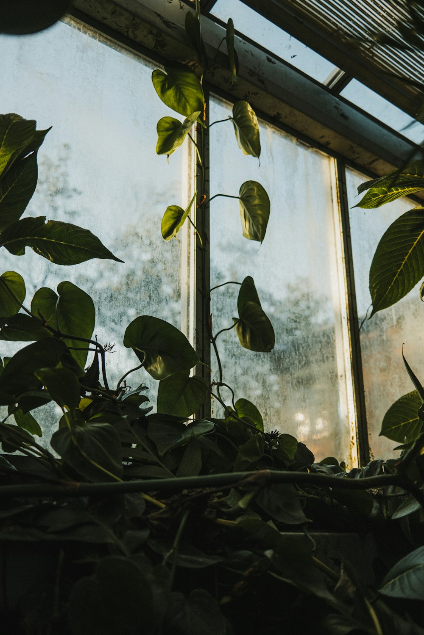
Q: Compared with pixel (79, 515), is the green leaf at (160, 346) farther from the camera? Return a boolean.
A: true
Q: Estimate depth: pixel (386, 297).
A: 136cm
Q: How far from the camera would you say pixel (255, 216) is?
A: 198cm
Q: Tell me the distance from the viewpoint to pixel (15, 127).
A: 129cm
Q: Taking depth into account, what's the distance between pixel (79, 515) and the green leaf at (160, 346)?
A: 46cm
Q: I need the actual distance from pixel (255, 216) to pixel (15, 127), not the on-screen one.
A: 89cm
